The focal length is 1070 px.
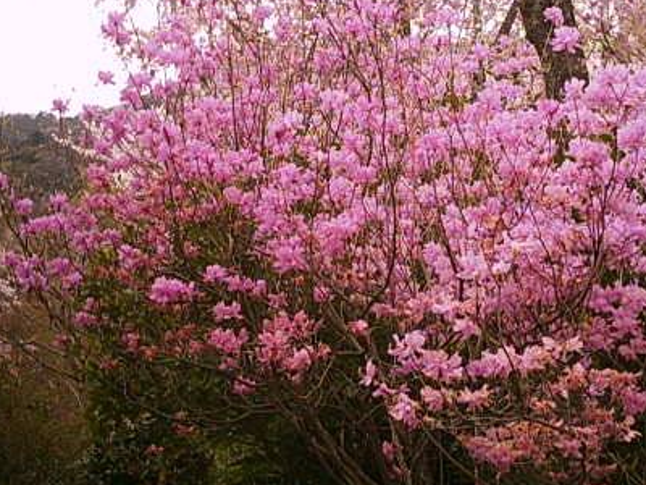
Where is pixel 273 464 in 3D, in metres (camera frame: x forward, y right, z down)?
(7.93, -0.35, 1.61)

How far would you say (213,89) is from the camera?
4.93m

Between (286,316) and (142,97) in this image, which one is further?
(142,97)

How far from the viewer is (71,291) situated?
5.39 meters

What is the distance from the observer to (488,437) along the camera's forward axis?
11.8 feet

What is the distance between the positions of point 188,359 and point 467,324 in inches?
63.1

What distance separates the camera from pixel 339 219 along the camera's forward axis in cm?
389

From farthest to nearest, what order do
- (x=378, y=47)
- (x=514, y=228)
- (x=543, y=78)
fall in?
1. (x=543, y=78)
2. (x=378, y=47)
3. (x=514, y=228)

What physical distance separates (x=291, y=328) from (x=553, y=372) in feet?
3.30

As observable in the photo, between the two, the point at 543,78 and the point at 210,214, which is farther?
the point at 543,78

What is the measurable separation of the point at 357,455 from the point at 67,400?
516 centimetres

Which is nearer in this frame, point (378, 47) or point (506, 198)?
point (506, 198)

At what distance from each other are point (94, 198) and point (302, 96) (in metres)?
1.15

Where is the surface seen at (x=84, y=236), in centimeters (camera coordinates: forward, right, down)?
(503, -110, -3)

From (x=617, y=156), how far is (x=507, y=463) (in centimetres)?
109

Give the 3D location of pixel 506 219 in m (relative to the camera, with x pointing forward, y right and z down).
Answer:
(3.68, 0.64, -0.08)

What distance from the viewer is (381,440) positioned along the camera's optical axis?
5591mm

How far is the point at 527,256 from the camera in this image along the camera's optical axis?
3.47 m

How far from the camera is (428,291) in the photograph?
3.85 meters

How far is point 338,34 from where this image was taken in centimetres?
444

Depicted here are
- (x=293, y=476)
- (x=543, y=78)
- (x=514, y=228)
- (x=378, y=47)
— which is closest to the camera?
(x=514, y=228)

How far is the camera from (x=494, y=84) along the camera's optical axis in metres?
3.99

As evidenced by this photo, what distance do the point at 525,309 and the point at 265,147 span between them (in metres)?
1.38
